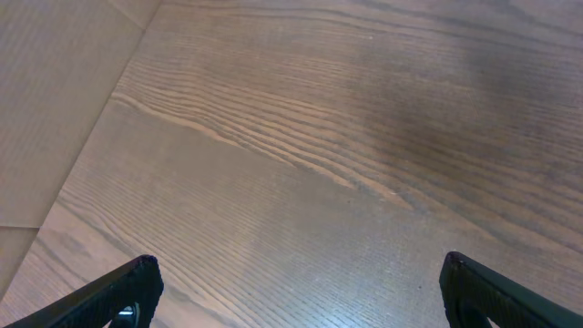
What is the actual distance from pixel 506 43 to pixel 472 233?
19.8 centimetres

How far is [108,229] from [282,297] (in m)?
0.284

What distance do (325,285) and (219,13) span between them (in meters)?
0.426

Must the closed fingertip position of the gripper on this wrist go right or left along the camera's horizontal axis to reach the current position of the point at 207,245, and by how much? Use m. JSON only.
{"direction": "left", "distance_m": 0.104}

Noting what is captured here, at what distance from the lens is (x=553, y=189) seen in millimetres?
254

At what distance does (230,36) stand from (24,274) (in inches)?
19.42

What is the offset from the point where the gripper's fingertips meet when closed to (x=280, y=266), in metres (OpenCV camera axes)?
(-0.014, 0.077, 0.225)

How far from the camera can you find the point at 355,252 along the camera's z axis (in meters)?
0.297

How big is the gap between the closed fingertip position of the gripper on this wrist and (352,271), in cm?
21.9

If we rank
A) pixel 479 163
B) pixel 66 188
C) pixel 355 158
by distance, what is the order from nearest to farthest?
pixel 479 163, pixel 355 158, pixel 66 188

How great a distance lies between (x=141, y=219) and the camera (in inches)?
16.03

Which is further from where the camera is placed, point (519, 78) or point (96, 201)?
point (96, 201)

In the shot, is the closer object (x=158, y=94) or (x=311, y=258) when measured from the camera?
(x=311, y=258)

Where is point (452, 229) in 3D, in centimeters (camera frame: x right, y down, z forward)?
(14.7, 6.0, 27.2)

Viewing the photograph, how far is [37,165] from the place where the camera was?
1.487 ft

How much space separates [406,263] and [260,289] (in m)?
0.154

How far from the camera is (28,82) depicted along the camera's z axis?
41.3 cm

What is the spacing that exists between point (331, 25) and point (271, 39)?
0.276 feet

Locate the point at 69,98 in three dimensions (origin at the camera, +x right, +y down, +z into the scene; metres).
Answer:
(-0.352, -0.103, 0.460)

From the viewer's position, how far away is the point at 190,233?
37.2cm

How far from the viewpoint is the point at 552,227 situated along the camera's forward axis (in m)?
0.247

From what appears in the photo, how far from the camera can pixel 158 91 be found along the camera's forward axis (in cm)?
46.4

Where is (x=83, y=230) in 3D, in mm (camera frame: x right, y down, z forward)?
(-318, 100, 442)

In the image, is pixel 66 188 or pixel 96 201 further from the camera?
pixel 66 188

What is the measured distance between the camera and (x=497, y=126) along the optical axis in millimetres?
282

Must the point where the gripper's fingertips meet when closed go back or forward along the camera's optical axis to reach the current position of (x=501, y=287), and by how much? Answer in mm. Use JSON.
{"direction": "back", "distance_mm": 26}

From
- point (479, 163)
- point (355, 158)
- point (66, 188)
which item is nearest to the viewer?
point (479, 163)
